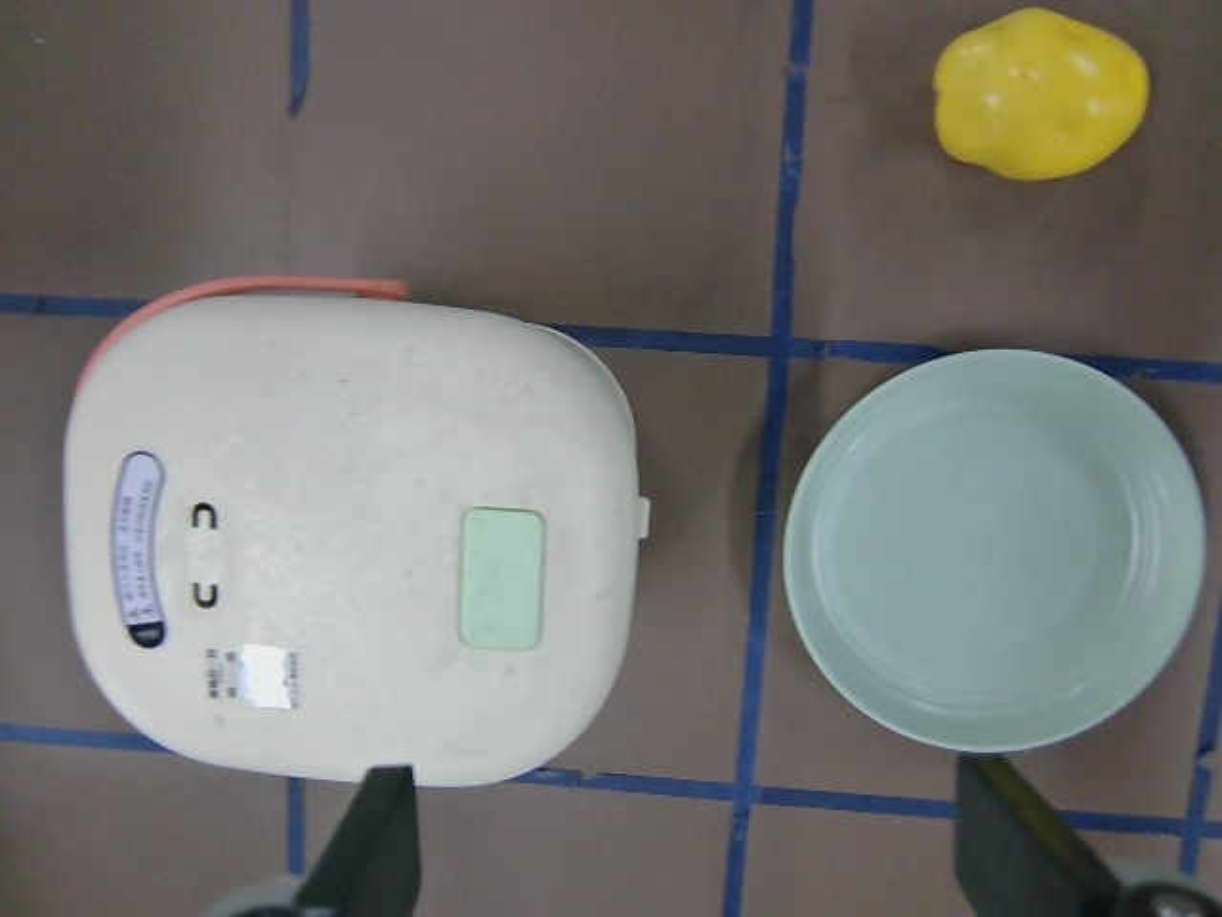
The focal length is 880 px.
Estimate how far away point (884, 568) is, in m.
0.440
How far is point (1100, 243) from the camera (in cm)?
42.2
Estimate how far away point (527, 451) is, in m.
0.272
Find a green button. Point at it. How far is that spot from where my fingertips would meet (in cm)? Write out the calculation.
Where the fingertips would meet: pixel (682, 784), depth ≈ 16.0 cm
Green button: pixel (503, 539), depth ≈ 27.4 cm
Forward = object depth - fingertip depth = 27.4 - 16.0 = 11.4 cm
Right of the fingertips ≈ -4.8 cm
Down from the fingertips ≈ -3.3 cm
Total distance = √(forward² + right² + down²) = √(11.4² + (-4.8)² + (-3.3)²) = 12.8 cm
